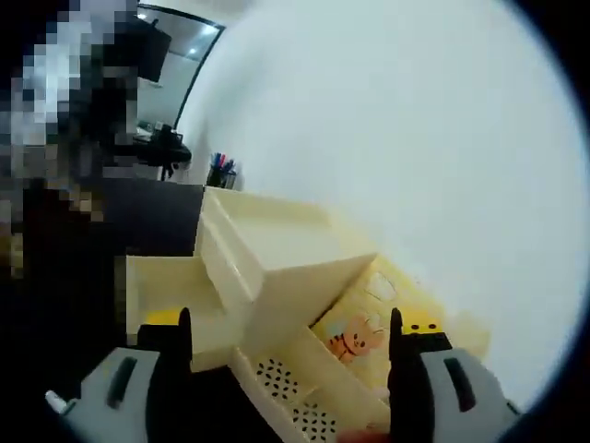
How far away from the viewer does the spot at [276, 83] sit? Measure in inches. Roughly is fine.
Approximately 21 inches

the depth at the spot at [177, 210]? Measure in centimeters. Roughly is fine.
Approximately 41 centimeters

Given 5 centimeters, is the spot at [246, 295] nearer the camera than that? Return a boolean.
False

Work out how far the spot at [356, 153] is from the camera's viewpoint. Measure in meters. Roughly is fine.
Approximately 0.32 meters

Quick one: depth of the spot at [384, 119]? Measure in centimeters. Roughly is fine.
Approximately 28 centimeters

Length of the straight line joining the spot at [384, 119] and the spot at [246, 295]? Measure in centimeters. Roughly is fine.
Approximately 34 centimeters

